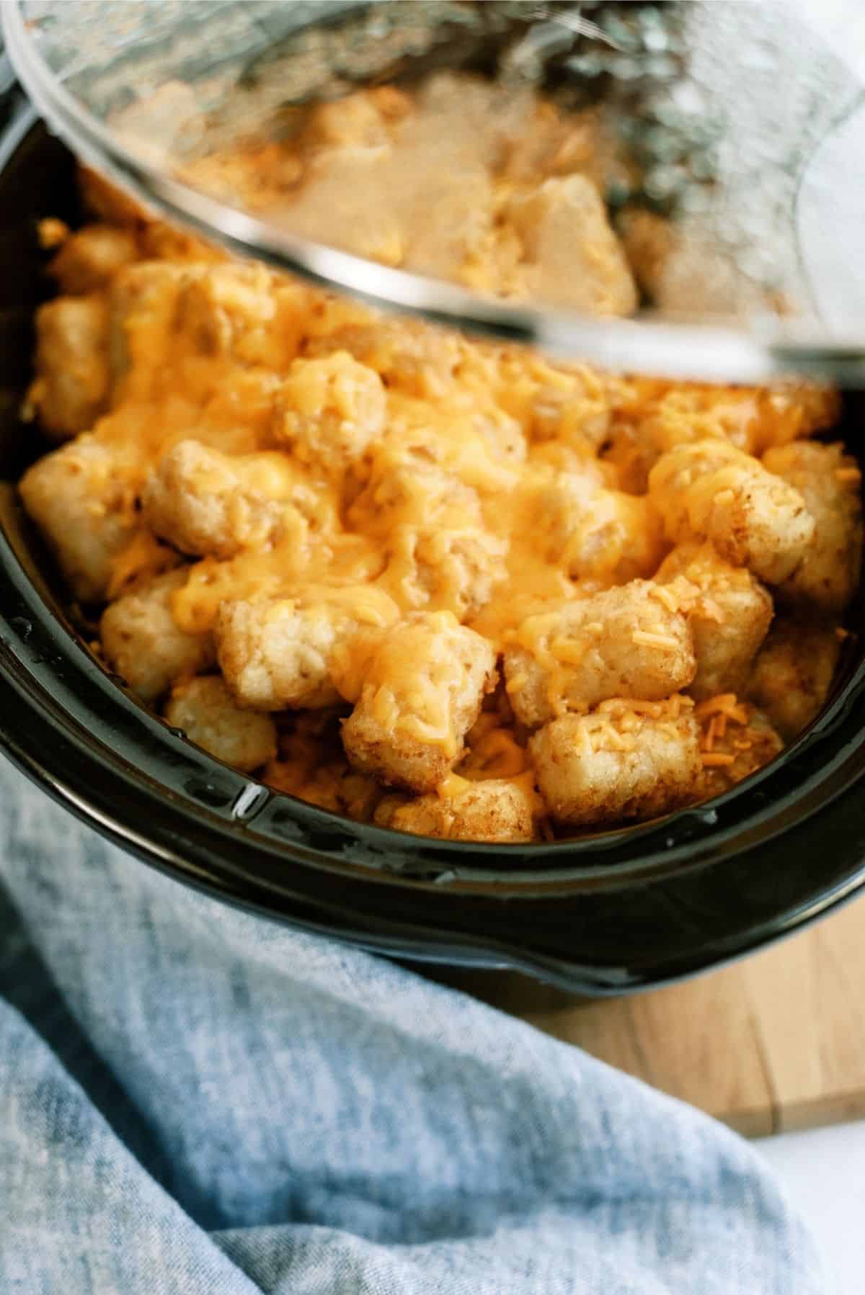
The 3D distance between the tater tot at pixel [598, 653] and the surface at [831, 733] comes to 3.9 cm.
The 3D distance between the surface at [842, 1102] and the surface at [73, 183] comes to 23.3 cm.
Between the tater tot at pixel [598, 653] and the surface at [842, 1102], the one more in the foreground is the tater tot at pixel [598, 653].
The distance from the camera to the surface at [73, 183] is 39.7 cm.
From the lens, the surface at [703, 598] is about 32.5 cm away.
